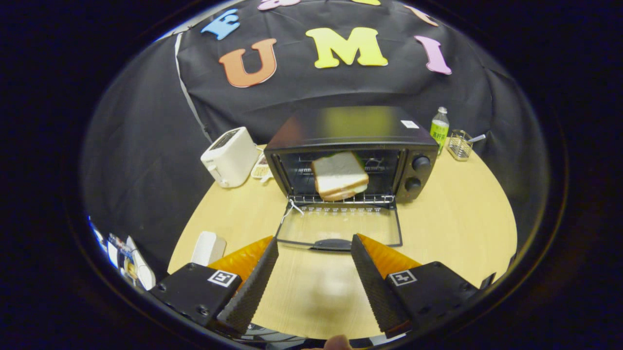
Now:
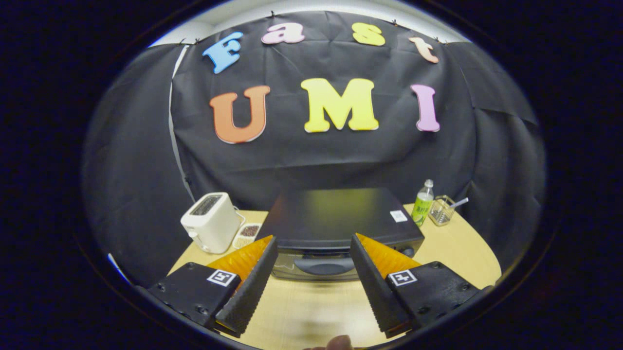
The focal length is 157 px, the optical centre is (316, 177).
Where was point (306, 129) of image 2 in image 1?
[317, 66]
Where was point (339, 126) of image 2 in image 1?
[349, 62]
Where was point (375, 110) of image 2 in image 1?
[383, 51]
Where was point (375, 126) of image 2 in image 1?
[385, 63]
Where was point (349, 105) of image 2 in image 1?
[356, 46]
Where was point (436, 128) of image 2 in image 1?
[447, 72]
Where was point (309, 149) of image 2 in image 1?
[322, 82]
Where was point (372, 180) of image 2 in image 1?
hidden
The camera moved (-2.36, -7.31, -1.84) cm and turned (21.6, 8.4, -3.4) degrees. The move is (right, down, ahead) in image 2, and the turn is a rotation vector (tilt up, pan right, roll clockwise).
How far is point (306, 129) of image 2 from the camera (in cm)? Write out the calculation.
In image 1: (317, 66)
Lens distortion: too large to triangulate
Depth by eye ≈ 70.4 cm
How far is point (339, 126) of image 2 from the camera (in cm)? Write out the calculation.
In image 1: (349, 62)
Lens distortion: too large to triangulate
Depth by eye ≈ 70.0 cm
